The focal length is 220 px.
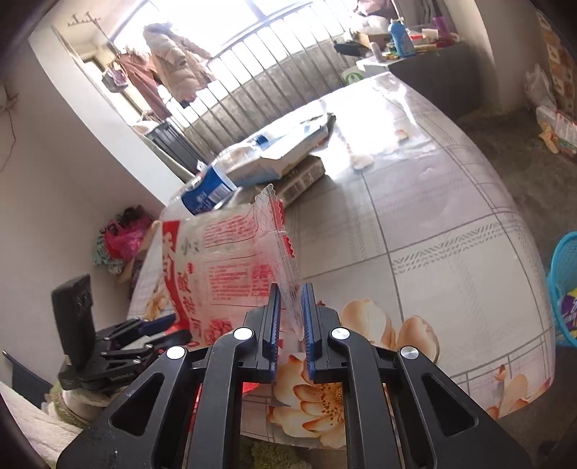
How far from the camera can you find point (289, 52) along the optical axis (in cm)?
158.4

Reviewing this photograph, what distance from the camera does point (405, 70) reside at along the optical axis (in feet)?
2.17

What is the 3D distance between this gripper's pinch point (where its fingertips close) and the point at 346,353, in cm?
6.3

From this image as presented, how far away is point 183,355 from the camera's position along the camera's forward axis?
0.202ft

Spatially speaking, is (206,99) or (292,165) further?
(206,99)

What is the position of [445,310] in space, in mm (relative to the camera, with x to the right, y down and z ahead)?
(96, 46, 113)

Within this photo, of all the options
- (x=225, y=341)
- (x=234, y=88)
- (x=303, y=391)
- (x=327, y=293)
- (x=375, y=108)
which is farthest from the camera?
(x=234, y=88)

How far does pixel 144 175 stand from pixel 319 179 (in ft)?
4.26

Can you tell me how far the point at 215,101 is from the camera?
6.342 ft

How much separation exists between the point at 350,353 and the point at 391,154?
22.8 cm

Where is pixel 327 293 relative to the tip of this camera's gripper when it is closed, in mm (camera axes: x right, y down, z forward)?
(24, 7, 39)

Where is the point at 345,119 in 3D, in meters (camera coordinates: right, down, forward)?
(0.085, -0.201, 0.334)

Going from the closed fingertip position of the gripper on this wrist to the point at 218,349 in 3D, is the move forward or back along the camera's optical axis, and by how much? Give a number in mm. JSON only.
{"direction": "back", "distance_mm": 62}

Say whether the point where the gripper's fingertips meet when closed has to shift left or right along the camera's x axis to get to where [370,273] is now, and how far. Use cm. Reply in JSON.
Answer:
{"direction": "right", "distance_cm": 5.5}

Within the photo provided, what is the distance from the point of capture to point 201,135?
2231mm

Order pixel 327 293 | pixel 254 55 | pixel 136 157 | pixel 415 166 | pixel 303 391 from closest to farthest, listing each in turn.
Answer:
1. pixel 303 391
2. pixel 327 293
3. pixel 415 166
4. pixel 136 157
5. pixel 254 55

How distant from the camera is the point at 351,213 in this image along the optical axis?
20.5cm

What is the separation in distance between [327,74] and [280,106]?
2.001 feet

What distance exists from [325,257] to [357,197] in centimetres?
7.1

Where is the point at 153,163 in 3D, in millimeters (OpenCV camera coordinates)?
(-934, -490, 1180)

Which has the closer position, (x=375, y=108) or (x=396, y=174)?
(x=396, y=174)

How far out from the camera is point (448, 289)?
4.67 inches

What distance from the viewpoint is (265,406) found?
5.25 inches

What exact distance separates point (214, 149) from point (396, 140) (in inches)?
101.98

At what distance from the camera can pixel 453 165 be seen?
0.554 ft

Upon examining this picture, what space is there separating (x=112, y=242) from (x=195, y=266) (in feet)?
4.18

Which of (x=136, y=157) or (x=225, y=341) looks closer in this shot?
(x=225, y=341)
